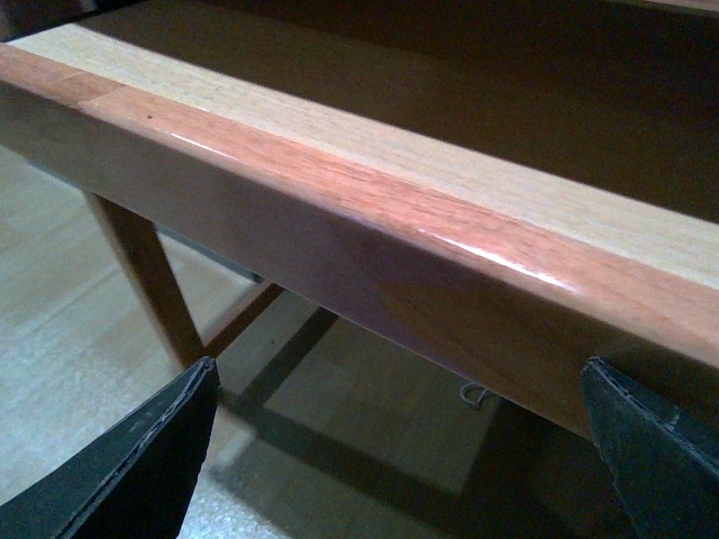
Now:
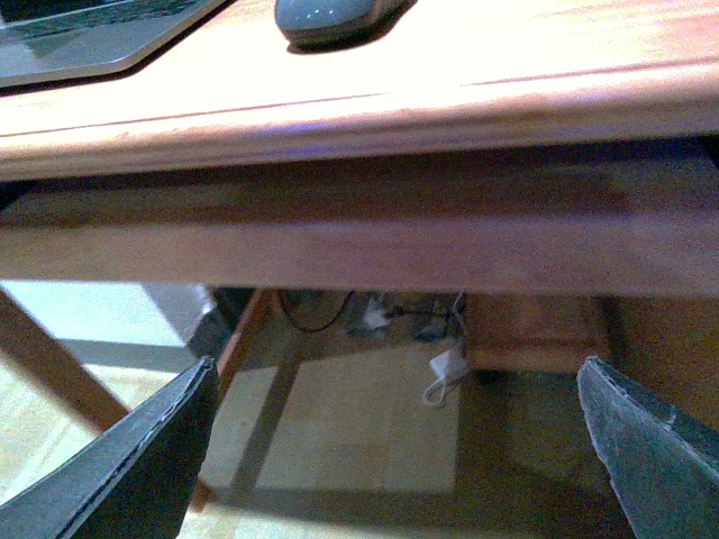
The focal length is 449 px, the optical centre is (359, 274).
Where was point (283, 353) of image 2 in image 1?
hidden
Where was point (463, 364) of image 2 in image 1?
hidden
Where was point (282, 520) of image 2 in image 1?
[278, 448]
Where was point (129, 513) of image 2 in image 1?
on the gripper
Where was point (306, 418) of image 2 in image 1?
[335, 360]
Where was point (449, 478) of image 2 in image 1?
[459, 480]
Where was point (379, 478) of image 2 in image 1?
[387, 449]
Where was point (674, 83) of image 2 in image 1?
out of view
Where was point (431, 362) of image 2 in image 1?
hidden
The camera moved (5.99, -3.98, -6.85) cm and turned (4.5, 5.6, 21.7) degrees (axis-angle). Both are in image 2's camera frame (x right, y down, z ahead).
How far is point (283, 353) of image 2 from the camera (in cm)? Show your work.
In image 1: hidden, so can't triangulate
Depth by eye ≈ 103.3 cm
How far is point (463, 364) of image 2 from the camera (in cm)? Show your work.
In image 1: hidden, so can't triangulate
Depth by eye ≈ 93.1 cm
